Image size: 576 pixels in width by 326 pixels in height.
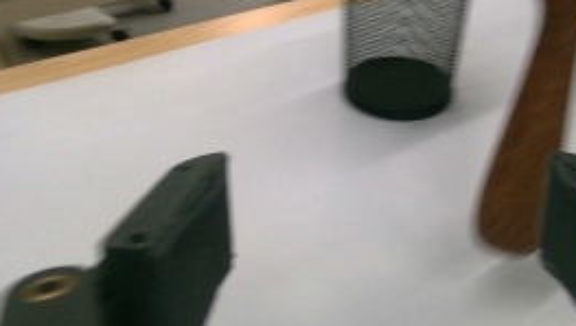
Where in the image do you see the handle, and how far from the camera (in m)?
(528, 123), 0.174 m

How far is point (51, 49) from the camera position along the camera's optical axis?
6.088 ft

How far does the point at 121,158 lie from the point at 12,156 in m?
0.072

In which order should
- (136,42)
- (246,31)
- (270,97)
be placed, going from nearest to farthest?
1. (270,97)
2. (246,31)
3. (136,42)

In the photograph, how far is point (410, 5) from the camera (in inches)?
10.64

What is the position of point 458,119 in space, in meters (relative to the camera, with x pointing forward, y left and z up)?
(0.314, -0.117, 0.030)

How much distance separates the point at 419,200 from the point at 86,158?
207mm

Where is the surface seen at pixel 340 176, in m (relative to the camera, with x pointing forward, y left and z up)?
(0.279, -0.031, -0.008)

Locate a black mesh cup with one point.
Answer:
(406,25)

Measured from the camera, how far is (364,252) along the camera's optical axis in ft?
0.763

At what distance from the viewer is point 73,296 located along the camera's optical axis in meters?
0.067

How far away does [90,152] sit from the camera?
0.318m

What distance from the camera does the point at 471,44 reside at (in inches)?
15.70

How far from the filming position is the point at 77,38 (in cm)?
184.4

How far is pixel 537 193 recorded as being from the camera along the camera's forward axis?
0.587ft

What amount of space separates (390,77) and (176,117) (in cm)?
15.2

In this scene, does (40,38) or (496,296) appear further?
(40,38)

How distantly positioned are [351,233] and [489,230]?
73mm

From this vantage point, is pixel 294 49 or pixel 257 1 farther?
pixel 257 1
